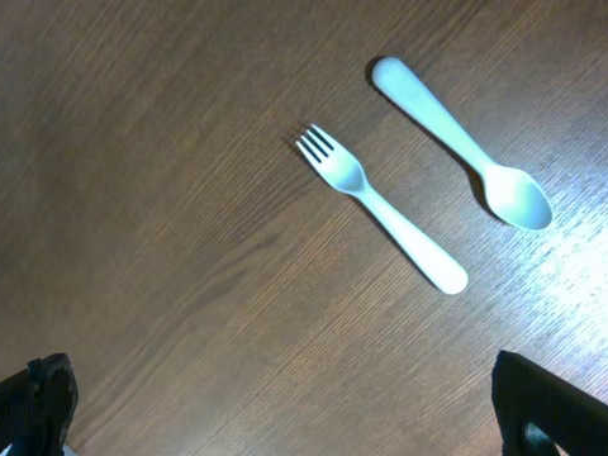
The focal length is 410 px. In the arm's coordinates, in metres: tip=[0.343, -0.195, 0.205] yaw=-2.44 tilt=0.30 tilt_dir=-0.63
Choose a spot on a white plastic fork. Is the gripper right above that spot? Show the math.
White plastic fork: pixel (335, 164)
Spot straight below the gripper: (296, 234)
Offset right in the image ≈ 0.027 m
Offset up in the image ≈ 0.052 m
Image right, in the arm's axes = (cos(yaw), sin(yaw)) = (cos(-2.44), sin(-2.44)) = (-0.764, -0.645)
Image up, in the arm's axes = (-sin(yaw), cos(yaw)) = (0.645, -0.764)
Move = offset right × image right + offset up × image up = 0.027 × (-0.764, -0.645) + 0.052 × (0.645, -0.764) = (0.013, -0.057) m
Target = tip + move = (0.343, -0.195) + (0.013, -0.057) = (0.356, -0.252) m
Distance to move = √(0.013² + (-0.057)²) = 0.058 m
Lined up (within 0.02 m)? 0.058 ≥ 0.02, so no
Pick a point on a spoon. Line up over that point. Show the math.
Spoon: pixel (518, 202)
Spot straight below the gripper: (296, 234)
Offset right in the image ≈ 0.155 m
Offset up in the image ≈ 0.026 m
Image right, in the arm's axes = (cos(yaw), sin(yaw)) = (cos(-2.44), sin(-2.44)) = (-0.764, -0.645)
Image up, in the arm's axes = (-sin(yaw), cos(yaw)) = (0.645, -0.764)
Move = offset right × image right + offset up × image up = 0.155 × (-0.764, -0.645) + 0.026 × (0.645, -0.764) = (-0.102, -0.120) m
Target = tip + move = (0.343, -0.195) + (-0.102, -0.120) = (0.241, -0.315) m
Distance to move = √((-0.102)² + (-0.120)²) = 0.157 m
Lined up already (within 0.02 m)? 0.157 ≥ 0.02, so no
